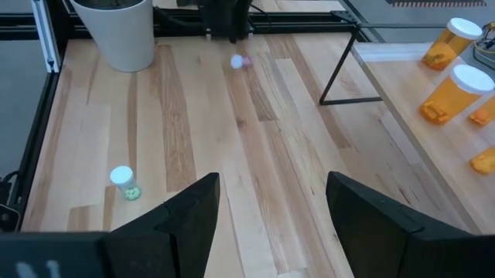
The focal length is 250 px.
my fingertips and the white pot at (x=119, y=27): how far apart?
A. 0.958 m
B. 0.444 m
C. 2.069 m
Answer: B. 0.444 m
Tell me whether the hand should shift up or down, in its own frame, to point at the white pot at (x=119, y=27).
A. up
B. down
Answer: A. up
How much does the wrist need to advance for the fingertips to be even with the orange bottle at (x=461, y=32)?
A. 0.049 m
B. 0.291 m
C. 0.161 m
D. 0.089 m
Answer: B. 0.291 m
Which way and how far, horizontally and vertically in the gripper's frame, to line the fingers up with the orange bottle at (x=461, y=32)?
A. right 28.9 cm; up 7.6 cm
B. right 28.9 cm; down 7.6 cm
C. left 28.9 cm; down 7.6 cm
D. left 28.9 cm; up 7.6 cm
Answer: A. right 28.9 cm; up 7.6 cm
